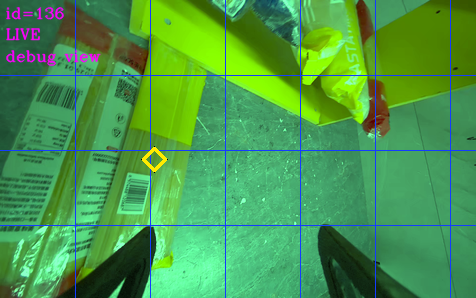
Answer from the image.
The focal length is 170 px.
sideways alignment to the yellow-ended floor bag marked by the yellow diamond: 0.097 metres to the left
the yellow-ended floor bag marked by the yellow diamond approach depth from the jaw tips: 0.108 metres
